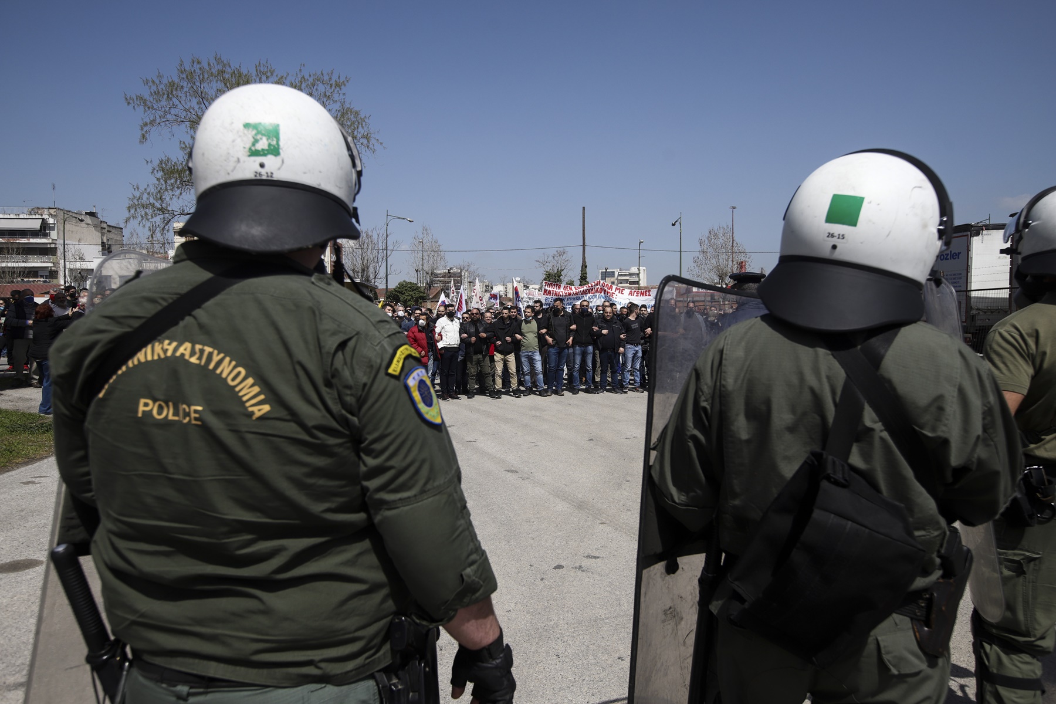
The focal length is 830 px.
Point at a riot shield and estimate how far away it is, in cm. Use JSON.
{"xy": [984, 533], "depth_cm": 164.2}
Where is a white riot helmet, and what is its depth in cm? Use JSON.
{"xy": [859, 244], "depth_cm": 141.1}
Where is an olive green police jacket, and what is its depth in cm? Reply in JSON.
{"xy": [263, 478], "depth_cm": 124.8}
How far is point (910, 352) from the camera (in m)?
1.37
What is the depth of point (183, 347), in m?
1.25
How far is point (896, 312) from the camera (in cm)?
138.4
